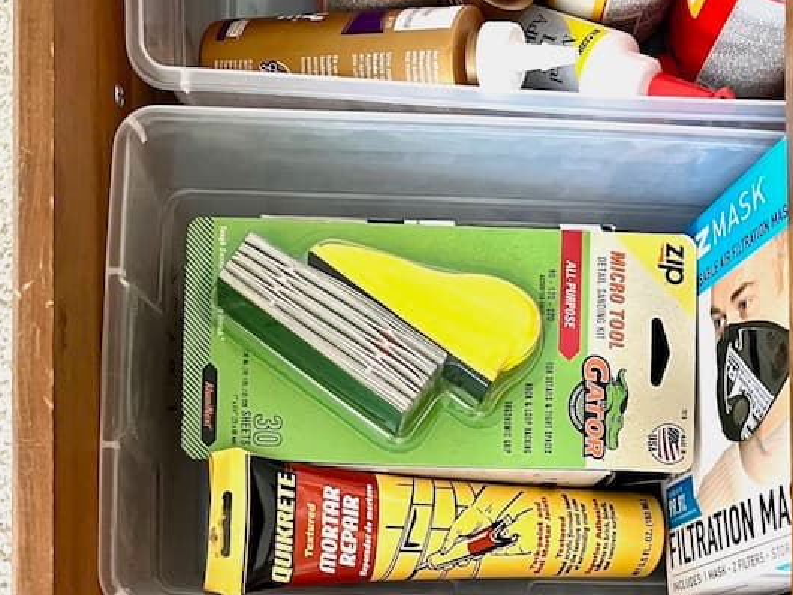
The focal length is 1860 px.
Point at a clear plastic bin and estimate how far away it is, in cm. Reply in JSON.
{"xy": [388, 190], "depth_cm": 79.8}
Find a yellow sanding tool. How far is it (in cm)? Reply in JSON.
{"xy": [443, 310], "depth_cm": 74.4}
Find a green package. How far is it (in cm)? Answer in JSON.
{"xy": [461, 410], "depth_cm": 74.6}
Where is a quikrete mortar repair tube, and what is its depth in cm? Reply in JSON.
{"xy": [412, 529], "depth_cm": 74.4}
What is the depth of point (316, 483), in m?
0.73
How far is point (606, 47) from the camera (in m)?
0.75
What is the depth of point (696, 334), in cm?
75.4
